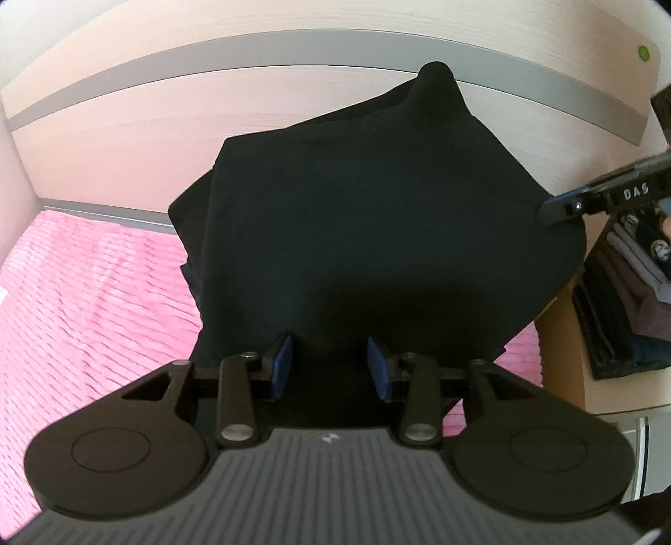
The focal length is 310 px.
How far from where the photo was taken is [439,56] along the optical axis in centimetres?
27.0

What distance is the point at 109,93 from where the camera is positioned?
359 mm

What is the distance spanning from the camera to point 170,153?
0.441m

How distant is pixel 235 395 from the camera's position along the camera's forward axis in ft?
0.255

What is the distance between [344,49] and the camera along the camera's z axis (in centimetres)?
28.9

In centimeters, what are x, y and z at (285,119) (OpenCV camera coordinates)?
(-6.1, -19.9, 36.8)

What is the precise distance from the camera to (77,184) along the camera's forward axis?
532 mm

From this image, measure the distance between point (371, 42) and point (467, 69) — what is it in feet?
0.366

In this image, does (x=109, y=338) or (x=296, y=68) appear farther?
(x=109, y=338)

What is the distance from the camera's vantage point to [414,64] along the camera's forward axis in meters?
0.284

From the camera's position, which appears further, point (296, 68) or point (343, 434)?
point (296, 68)

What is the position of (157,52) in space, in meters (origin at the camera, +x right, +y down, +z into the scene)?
(-0.250, -0.315, 0.309)

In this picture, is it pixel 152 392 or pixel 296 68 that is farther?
pixel 296 68

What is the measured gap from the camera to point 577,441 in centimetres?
4.7

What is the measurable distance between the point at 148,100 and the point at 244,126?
0.177 metres

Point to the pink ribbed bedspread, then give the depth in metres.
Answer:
(84,293), 0.515 metres

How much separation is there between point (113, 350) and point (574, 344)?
83.9 cm

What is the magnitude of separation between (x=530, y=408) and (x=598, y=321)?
1.744ft
